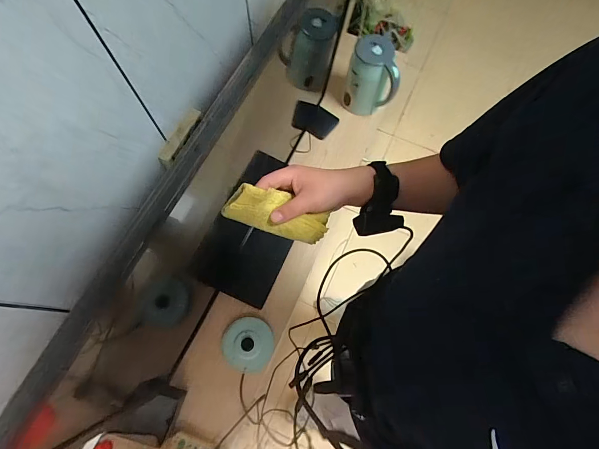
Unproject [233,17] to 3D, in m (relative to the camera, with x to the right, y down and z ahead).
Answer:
(-0.177, -0.561, 0.878)

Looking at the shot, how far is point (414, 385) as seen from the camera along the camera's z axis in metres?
0.49

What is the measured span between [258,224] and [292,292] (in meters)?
0.66

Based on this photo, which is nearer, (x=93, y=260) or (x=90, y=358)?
(x=93, y=260)

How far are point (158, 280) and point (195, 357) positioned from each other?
0.25 m

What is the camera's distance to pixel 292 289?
3.423ft

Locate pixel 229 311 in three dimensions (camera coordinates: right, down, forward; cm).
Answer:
(-21.5, 26.9, 100.2)

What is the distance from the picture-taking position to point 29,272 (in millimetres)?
547

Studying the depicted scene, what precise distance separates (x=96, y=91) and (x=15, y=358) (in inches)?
19.90

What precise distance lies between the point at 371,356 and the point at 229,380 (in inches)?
23.81

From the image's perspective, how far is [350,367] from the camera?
52.2 cm

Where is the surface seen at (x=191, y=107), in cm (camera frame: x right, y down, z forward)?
(-25.8, -27.8, 77.3)

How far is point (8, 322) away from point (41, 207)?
0.20m

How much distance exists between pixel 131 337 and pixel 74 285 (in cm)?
36.8

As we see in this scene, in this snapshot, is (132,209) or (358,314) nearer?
(358,314)

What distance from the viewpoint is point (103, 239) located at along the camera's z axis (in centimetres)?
69.0

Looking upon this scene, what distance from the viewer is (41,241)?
0.55m

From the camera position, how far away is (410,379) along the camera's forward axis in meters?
0.49

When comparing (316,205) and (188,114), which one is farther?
(188,114)

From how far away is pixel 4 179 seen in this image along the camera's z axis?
1.454 feet

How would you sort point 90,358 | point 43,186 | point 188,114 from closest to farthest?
point 43,186
point 188,114
point 90,358

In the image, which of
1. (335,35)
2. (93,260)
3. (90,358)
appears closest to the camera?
(93,260)

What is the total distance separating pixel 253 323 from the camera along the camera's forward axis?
100.5 cm
